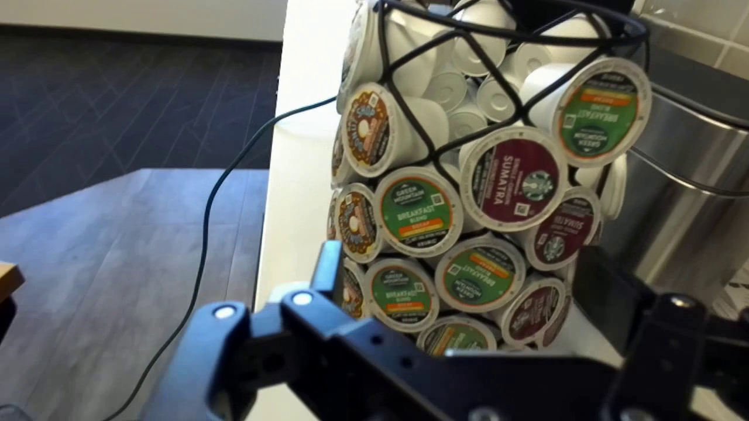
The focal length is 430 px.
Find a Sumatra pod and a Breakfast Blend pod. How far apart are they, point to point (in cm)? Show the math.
Sumatra pod: at (515, 178), depth ~ 19.6 cm
Breakfast Blend pod: at (478, 273), depth ~ 23.1 cm
Gap in the image plane ~ 5.0 cm
Depth gap = 23.1 - 19.6 = 3.5 cm
Distance = sqrt(gap in the image plane**2 + depth gap**2) = sqrt(5.0**2 + 3.5**2) = 6.1 cm
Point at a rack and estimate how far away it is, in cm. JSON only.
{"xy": [521, 110], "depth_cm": 19.7}
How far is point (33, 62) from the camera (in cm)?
310.1
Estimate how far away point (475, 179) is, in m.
0.199
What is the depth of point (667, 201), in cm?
32.6
